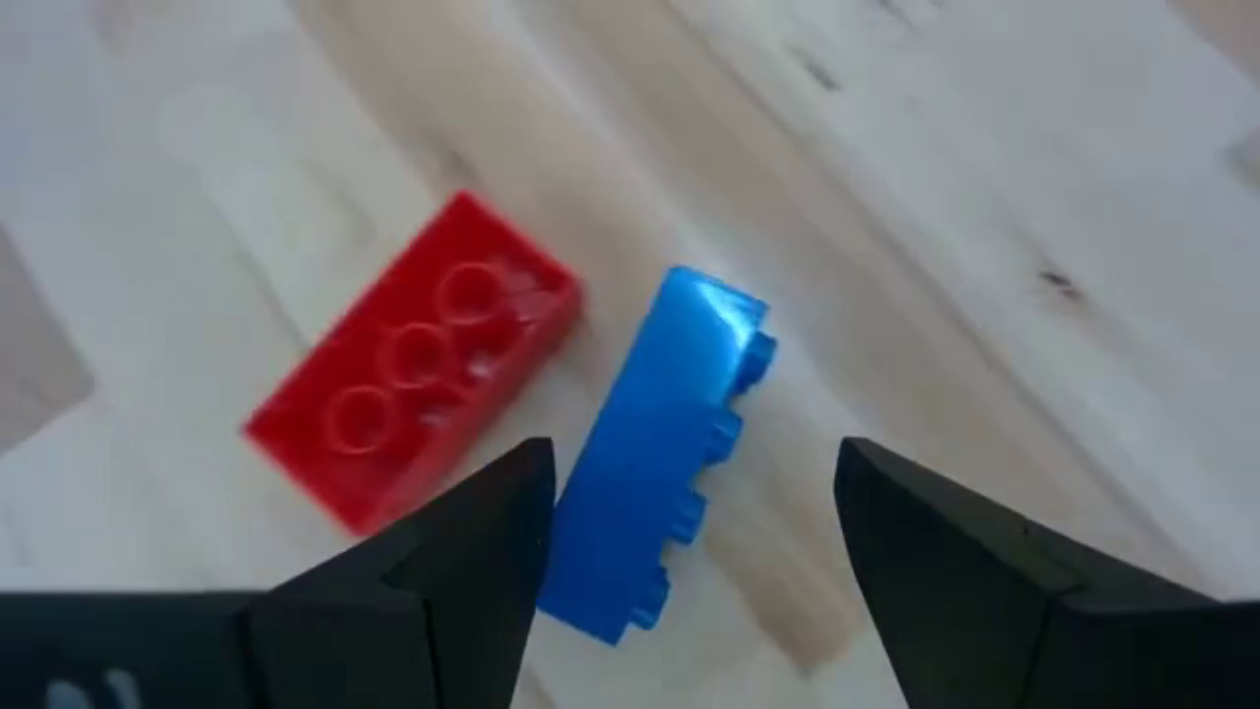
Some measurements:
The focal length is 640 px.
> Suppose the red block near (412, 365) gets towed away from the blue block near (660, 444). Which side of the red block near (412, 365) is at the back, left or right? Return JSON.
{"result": "right"}
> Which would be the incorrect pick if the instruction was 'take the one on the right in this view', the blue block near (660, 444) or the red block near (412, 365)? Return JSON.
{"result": "the red block"}
